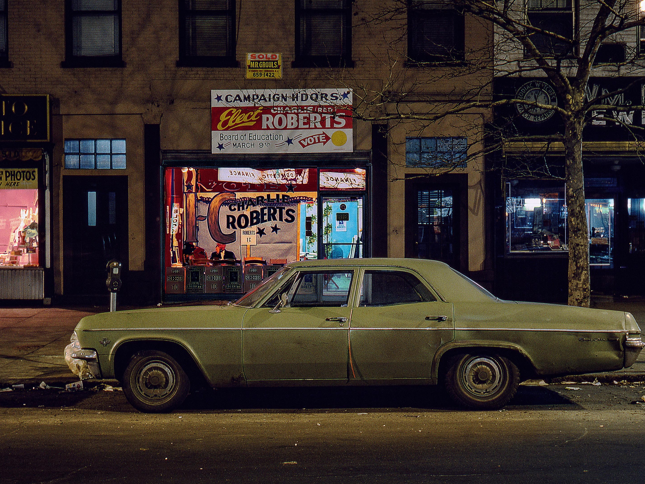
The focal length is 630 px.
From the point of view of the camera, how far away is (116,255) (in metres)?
14.1

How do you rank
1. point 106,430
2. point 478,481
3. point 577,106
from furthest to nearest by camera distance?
1. point 577,106
2. point 106,430
3. point 478,481

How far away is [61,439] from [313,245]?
30.2 ft

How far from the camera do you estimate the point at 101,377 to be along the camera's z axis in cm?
635

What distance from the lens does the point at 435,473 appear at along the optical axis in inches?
180

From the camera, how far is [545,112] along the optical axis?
1359 centimetres

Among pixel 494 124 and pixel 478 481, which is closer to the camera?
pixel 478 481

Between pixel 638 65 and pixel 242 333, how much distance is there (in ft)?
29.7

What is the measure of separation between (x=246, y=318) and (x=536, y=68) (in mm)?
6099

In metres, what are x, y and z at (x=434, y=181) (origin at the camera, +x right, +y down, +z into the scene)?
(2.48, -1.34, 13.91)

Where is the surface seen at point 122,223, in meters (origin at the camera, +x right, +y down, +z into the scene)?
(-4.48, -0.41, 14.04)

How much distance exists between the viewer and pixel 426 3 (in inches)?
465

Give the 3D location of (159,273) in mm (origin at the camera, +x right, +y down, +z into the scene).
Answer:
(-3617, 697, 13966)

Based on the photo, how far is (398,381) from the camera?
6186 mm

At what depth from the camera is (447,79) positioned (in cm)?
1371

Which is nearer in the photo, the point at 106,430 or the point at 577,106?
the point at 106,430

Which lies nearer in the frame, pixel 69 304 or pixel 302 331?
pixel 302 331

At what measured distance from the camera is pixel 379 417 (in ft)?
20.3

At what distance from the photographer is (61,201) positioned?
13.9 metres

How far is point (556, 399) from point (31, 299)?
451 inches

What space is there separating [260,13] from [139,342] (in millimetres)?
9644

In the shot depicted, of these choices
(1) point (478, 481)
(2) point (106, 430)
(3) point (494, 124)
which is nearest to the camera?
(1) point (478, 481)

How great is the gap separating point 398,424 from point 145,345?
261cm
